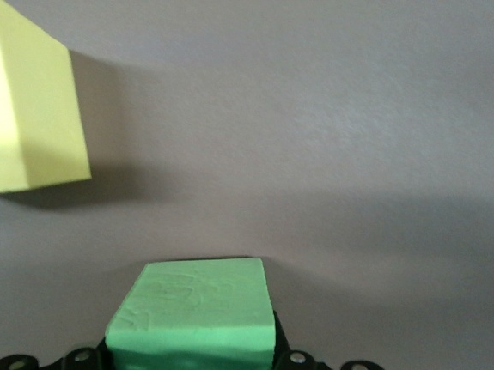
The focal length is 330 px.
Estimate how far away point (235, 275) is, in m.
0.15
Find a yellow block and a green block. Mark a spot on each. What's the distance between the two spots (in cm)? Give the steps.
Yellow block: at (14, 132), depth: about 10.4 cm
Green block: at (191, 330), depth: about 11.2 cm
Offset in the image plane: about 8.6 cm
Depth offset = 11.2 - 10.4 = 0.8 cm
Distance = sqrt(offset in the image plane^2 + depth offset^2) = sqrt(8.6^2 + 0.8^2) = 8.6 cm
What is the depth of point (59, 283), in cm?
17.6
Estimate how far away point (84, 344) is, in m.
0.18
